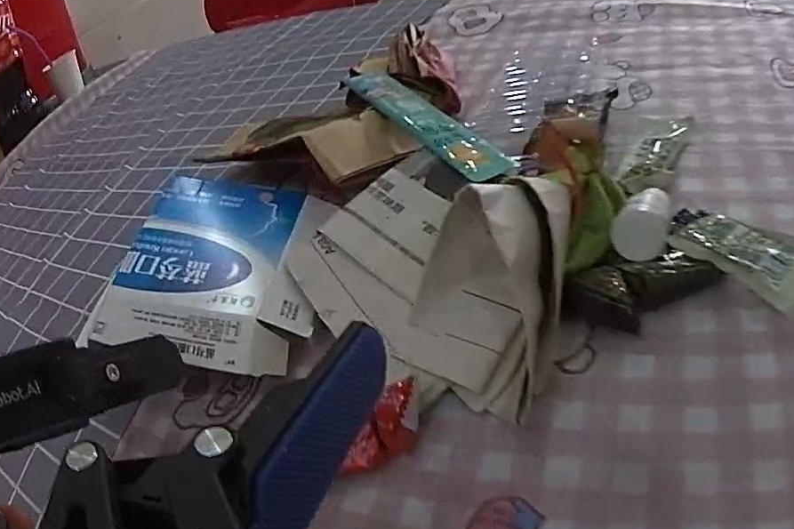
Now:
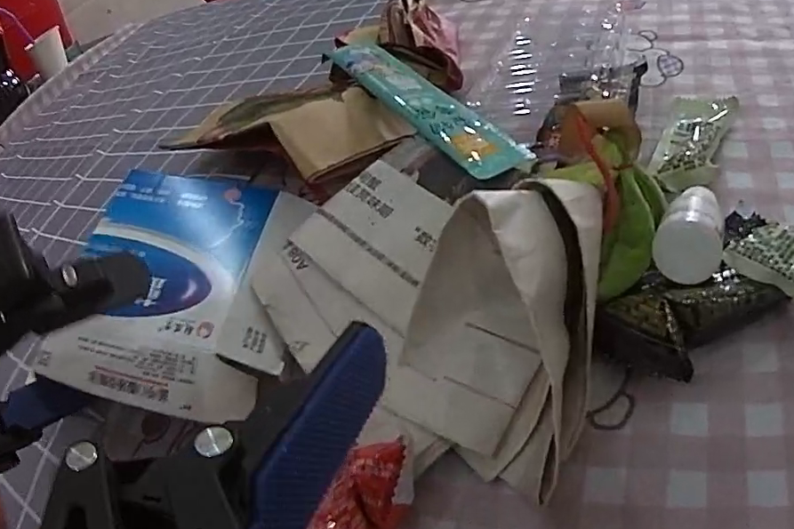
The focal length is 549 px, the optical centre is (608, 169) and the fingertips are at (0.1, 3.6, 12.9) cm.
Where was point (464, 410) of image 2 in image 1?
[460, 357]
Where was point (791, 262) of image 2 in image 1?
[721, 241]
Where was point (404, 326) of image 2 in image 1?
[413, 296]
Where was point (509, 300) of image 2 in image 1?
[497, 271]
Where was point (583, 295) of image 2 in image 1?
[553, 264]
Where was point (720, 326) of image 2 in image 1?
[665, 294]
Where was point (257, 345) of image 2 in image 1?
[291, 313]
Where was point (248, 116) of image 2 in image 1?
[276, 134]
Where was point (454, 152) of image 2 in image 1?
[454, 161]
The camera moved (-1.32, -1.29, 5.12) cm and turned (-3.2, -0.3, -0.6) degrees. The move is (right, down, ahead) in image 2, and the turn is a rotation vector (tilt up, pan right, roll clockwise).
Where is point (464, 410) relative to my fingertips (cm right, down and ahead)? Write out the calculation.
In image 1: (460, 357)
Lens distortion: too large to triangulate
Depth by eye ≈ 15.8 cm
Right of the camera ≈ -4.6 cm
Down from the camera ≈ 7.6 cm
From the fingertips = (right, down, depth) − fingertips = (-4.6, 7.6, 15.8) − (0.1, 3.6, 12.9) = (-4.7, 4.0, 2.9) cm
Would the fingertips close on that exact spot? no
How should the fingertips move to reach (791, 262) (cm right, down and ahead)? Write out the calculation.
In image 1: (721, 241)
Lens distortion: too large to triangulate
Depth by eye ≈ 18.2 cm
Right of the camera ≈ 6.4 cm
Down from the camera ≈ 3.2 cm
From the fingertips = (right, down, depth) − fingertips = (6.4, 3.2, 18.2) − (0.1, 3.6, 12.9) = (6.3, -0.4, 5.3) cm
Would the fingertips close on that exact spot? no
